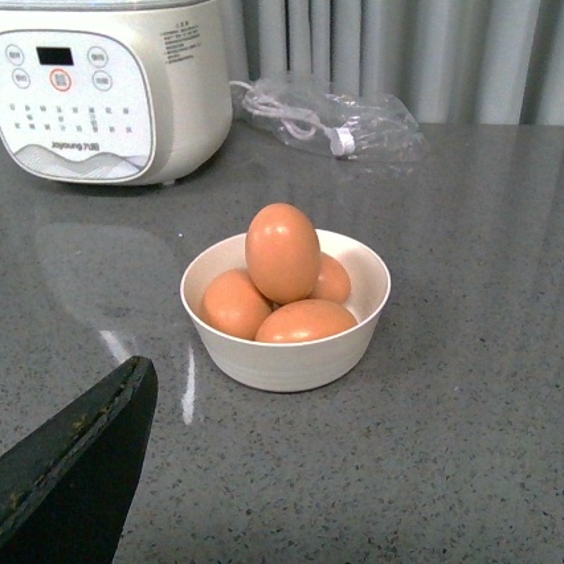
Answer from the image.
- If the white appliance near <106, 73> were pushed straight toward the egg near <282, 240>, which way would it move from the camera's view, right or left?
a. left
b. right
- b.
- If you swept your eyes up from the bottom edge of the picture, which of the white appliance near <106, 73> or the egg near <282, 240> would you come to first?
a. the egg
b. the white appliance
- a.
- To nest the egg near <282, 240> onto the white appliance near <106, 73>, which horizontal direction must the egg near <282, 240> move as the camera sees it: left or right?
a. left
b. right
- a.
